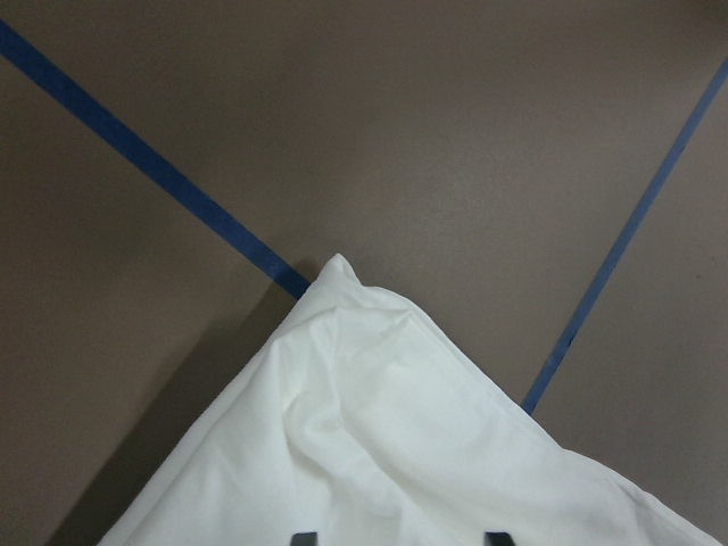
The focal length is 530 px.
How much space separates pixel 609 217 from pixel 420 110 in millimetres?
143

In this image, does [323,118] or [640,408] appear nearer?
[323,118]

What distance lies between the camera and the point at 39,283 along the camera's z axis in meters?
0.200

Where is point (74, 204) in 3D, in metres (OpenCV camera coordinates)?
(-0.112, -0.028, 0.204)

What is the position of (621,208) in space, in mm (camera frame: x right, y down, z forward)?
(160, -42, 330)

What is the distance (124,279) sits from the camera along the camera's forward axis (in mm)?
212

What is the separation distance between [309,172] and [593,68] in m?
0.195

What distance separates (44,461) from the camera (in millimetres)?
201

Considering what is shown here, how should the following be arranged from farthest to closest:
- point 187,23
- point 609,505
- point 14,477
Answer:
point 609,505, point 187,23, point 14,477

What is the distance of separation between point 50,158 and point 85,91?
0.097 ft

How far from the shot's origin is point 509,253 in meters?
0.293

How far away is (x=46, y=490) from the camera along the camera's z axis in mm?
201

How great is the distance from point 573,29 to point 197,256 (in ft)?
0.832

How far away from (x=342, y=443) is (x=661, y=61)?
31.5cm

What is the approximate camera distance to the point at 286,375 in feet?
0.748

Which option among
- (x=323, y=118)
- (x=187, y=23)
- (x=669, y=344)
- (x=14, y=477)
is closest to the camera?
(x=14, y=477)

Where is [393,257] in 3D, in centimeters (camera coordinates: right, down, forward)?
(1.4, -0.9, 26.2)

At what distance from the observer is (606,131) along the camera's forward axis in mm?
324

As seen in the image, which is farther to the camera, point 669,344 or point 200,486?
point 669,344

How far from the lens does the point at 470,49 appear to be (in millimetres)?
281

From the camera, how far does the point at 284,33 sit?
0.239 meters

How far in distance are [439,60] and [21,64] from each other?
18.6 centimetres

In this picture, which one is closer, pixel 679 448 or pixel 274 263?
pixel 274 263
